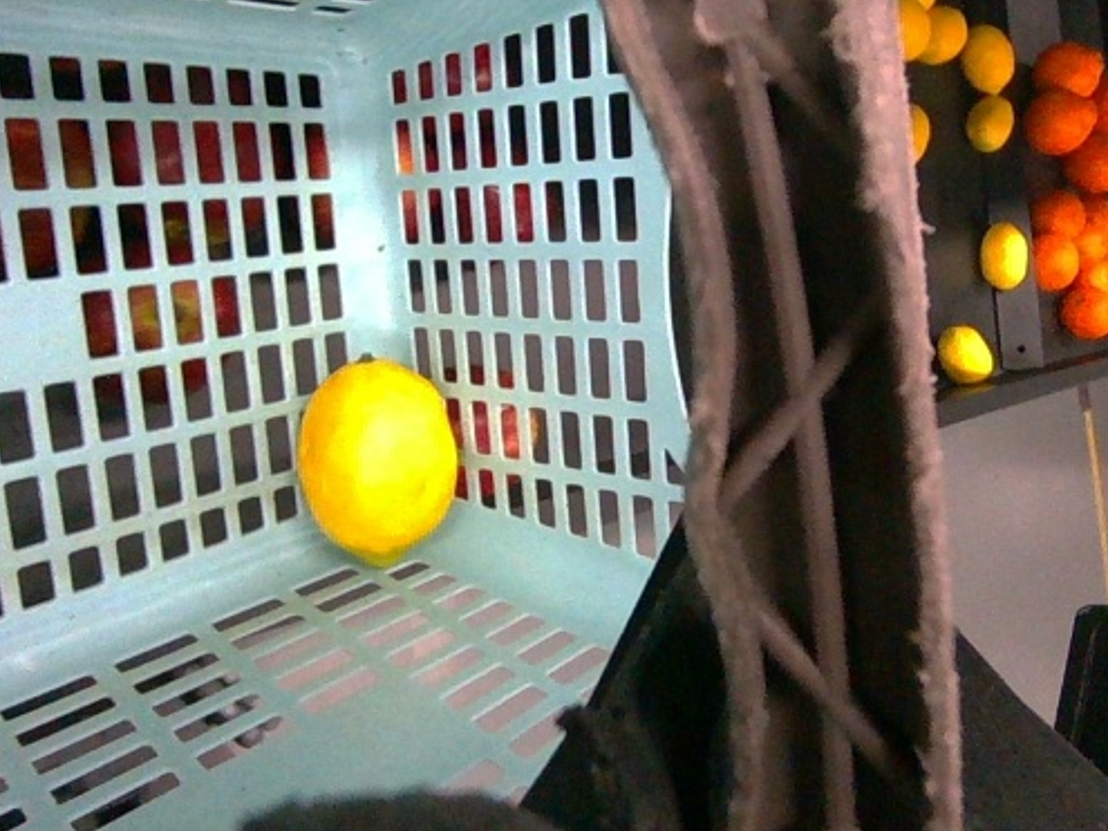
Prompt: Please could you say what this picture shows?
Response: The picture shows a yellow lemon inside a light blue basket, seen beside a gripper finger, with more citrus fruit on a dark surface in the background.

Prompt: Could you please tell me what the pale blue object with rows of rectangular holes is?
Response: It is a plastic basket with slotted sides and a slotted base.

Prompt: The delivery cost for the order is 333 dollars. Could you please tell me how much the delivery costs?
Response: 333 dollars

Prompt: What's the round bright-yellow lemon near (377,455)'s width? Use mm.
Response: Around 59 mm, I'd say.

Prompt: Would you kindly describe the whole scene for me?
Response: A lemon sits in the corner of a light blue plastic basket, with red and yellowish shapes visible through the holes in its sides. Part of a dark gripper with a pinkish-brown ribbed finger crosses the view. At the upper right, more yellow and orange fruit rests on a dark surface.

